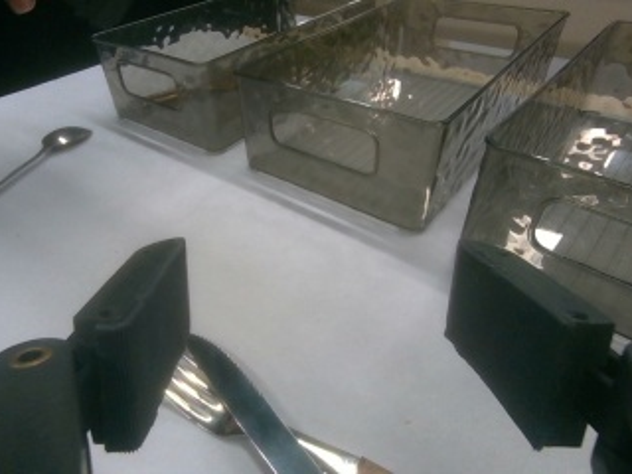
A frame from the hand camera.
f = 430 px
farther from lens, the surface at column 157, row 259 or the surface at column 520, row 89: The surface at column 520, row 89.
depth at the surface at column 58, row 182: 0.328 meters.
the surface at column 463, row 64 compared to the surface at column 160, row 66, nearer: The surface at column 160, row 66.
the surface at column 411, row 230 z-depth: 0.276 meters.
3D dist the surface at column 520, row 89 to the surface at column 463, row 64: 0.132 meters.
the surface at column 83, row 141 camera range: 0.377 meters.
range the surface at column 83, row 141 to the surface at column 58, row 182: 0.067 meters.
